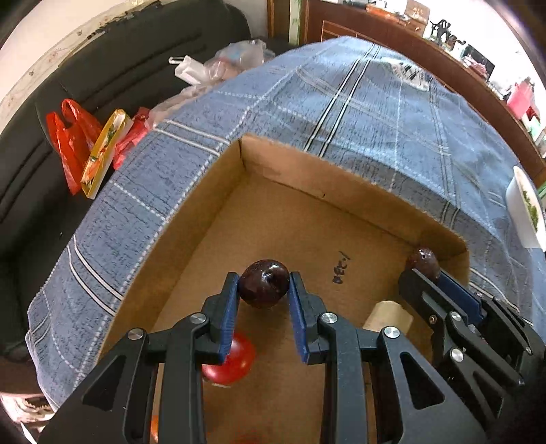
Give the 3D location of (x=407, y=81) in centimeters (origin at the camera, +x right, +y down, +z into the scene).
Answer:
(26.7, -26.2, 25.1)

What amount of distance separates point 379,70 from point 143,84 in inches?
32.31

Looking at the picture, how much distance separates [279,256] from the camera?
0.460ft

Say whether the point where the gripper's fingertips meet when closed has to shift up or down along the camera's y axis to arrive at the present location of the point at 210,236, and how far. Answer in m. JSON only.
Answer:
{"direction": "up", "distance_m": 0.026}

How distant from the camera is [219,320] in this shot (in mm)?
77

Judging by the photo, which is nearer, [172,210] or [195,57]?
[172,210]

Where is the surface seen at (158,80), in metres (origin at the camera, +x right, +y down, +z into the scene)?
(-0.418, -0.579, 0.626)

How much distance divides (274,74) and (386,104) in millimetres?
158

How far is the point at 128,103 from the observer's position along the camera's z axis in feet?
1.987

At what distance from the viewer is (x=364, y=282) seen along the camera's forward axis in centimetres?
13.1

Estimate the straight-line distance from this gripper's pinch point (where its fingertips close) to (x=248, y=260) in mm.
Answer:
16

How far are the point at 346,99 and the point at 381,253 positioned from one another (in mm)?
192

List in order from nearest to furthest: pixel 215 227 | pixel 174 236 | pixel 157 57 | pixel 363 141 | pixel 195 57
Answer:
pixel 174 236
pixel 215 227
pixel 363 141
pixel 157 57
pixel 195 57

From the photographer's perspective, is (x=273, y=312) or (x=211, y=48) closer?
(x=273, y=312)

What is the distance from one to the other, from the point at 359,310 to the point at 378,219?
0.069 metres

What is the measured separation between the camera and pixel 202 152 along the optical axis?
0.562ft

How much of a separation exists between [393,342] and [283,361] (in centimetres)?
7.7

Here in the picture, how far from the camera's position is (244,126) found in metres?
0.182

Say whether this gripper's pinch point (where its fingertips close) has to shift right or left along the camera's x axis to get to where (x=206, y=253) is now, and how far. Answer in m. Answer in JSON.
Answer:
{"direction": "left", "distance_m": 0.038}

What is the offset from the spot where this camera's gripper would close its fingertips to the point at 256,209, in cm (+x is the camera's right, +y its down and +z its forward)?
(-0.4, -4.5, 2.4)

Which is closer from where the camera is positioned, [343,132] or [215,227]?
[215,227]

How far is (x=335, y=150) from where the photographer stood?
17.9cm

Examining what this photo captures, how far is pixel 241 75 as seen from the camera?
22.7 cm

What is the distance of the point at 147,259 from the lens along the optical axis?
104 mm

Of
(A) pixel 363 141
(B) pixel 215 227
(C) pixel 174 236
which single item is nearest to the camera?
(C) pixel 174 236

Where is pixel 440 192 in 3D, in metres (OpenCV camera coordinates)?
(0.181, -0.032, 0.156)

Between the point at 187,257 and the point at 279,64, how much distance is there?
0.896 ft
